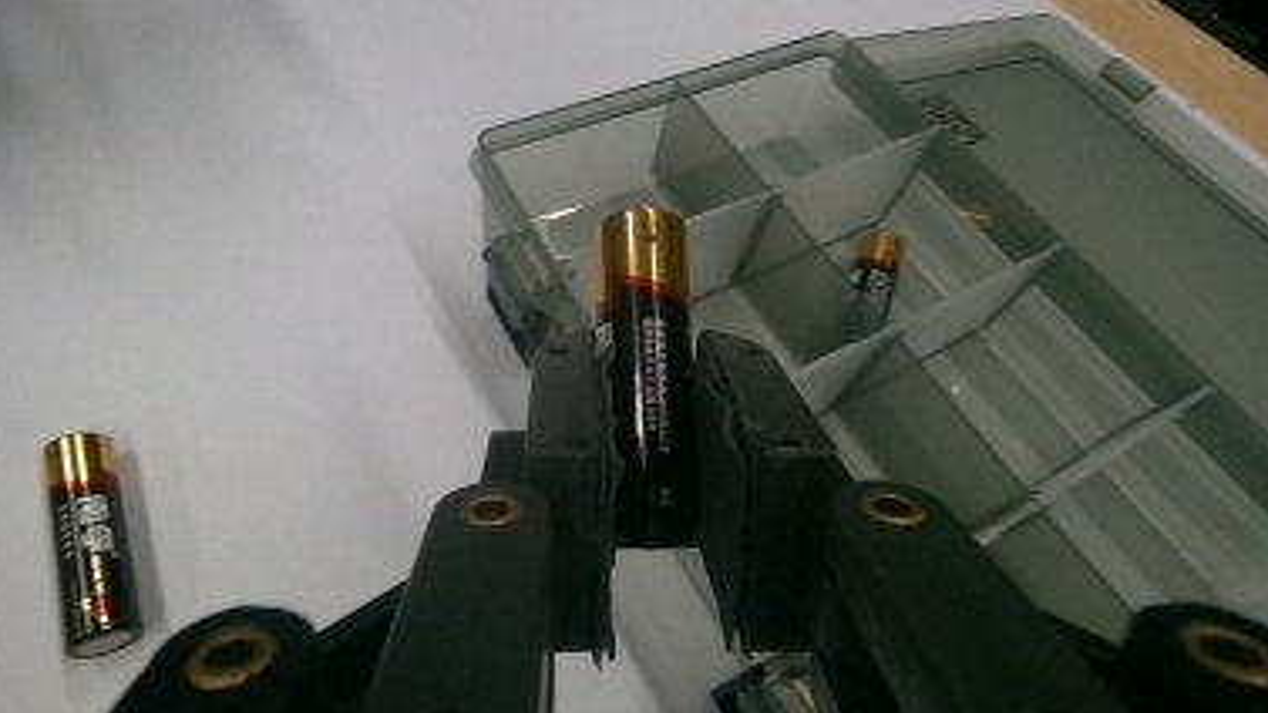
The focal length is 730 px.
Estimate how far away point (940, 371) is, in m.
0.220
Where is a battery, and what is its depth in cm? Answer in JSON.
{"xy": [95, 600], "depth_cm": 15.3}
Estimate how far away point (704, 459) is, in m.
0.087
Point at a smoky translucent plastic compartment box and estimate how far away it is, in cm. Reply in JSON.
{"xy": [1067, 388], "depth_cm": 21.4}
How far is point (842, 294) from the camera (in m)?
0.184
